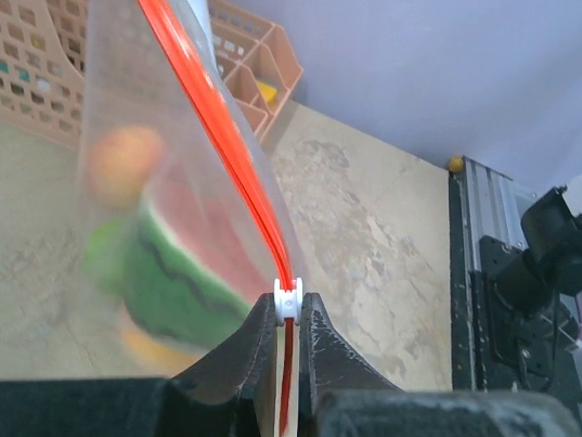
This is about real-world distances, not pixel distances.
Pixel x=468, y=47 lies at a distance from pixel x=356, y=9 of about 17.6 centimeters.
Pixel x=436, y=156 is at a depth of 73.5 centimeters.
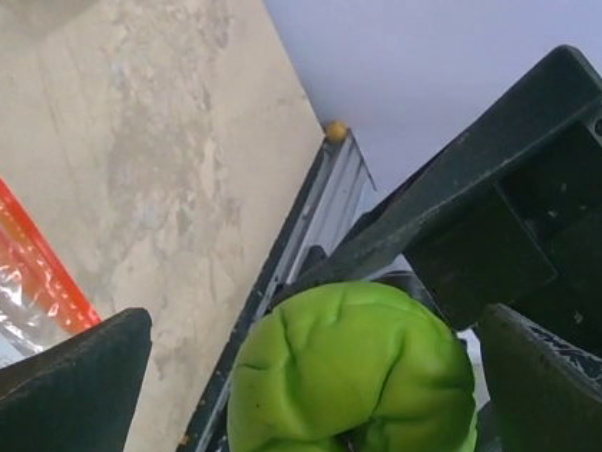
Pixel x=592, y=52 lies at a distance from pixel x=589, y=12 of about 4.4 centimeters.
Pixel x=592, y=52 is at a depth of 56.6 centimeters.
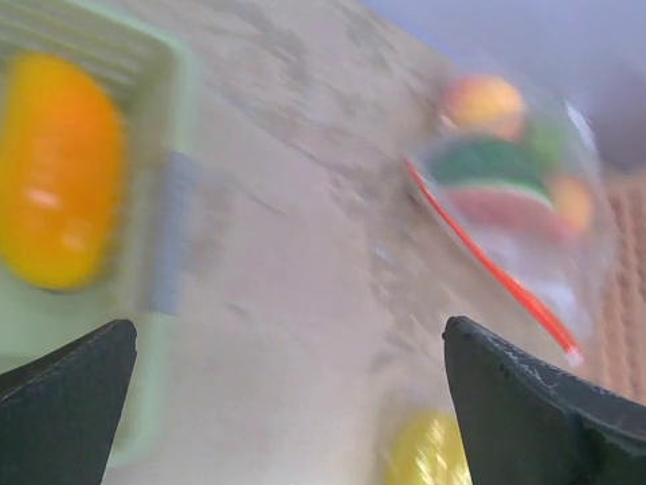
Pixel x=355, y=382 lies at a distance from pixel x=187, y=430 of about 13.4 centimeters.
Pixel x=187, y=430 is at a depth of 31.2 centimeters.
